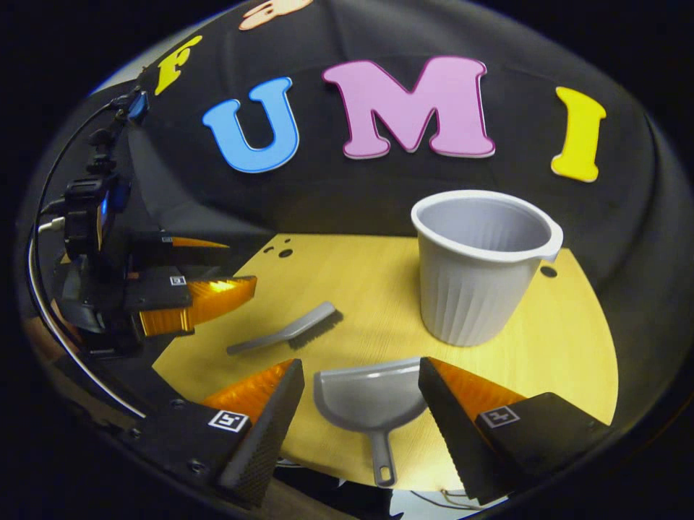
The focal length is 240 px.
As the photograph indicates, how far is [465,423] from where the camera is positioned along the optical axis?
0.063 m

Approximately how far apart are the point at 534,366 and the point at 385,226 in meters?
0.566

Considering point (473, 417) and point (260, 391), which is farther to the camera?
point (260, 391)

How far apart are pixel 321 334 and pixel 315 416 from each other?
7.55 inches

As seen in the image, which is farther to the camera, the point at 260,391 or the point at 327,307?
the point at 327,307

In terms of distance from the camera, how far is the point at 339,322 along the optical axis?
1.536 ft

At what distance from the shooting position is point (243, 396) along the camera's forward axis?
0.085m

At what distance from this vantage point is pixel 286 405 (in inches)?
3.72

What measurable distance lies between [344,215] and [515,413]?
2.204ft

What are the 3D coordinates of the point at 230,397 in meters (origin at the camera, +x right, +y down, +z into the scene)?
(-0.057, 0.075, 0.083)

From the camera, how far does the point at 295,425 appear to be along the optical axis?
11.21 inches

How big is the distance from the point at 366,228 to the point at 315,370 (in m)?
0.481

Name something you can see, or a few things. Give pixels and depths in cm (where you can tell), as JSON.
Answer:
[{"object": "dustpan", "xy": [370, 399]}, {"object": "broom", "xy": [287, 335], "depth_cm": 40.8}]

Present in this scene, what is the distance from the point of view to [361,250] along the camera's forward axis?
683 mm

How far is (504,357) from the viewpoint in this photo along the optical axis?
12.15 inches

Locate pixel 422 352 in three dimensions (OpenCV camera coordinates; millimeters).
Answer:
(133, 187, 363)

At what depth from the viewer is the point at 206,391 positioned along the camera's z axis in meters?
0.352

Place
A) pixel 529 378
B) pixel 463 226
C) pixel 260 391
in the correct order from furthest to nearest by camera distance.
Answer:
pixel 463 226 → pixel 529 378 → pixel 260 391
